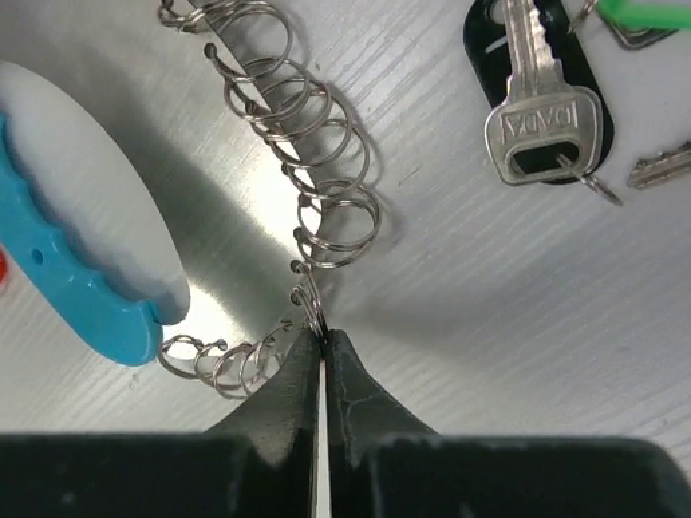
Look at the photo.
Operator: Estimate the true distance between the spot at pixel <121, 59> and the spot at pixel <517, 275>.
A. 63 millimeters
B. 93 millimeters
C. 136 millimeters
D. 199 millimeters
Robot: C.
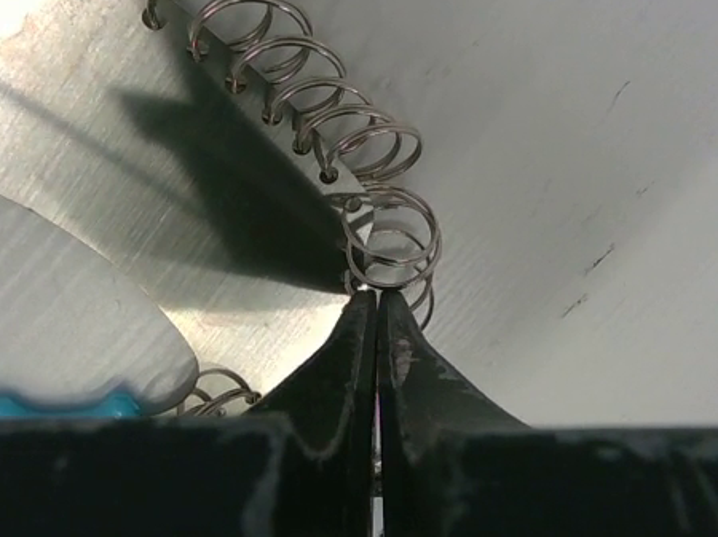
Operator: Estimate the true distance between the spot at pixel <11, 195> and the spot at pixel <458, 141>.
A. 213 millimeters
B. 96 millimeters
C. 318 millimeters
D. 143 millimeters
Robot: B.
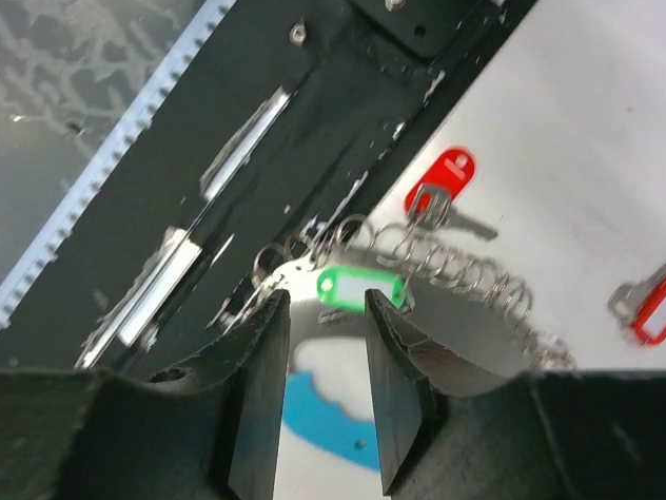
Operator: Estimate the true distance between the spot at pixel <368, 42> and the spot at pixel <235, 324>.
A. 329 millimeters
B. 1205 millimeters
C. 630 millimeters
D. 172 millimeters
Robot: D.
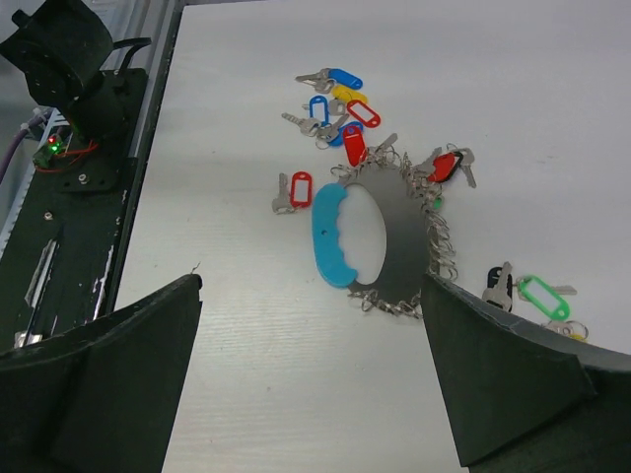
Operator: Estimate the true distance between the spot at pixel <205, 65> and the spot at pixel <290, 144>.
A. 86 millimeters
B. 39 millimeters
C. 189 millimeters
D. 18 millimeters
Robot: C.
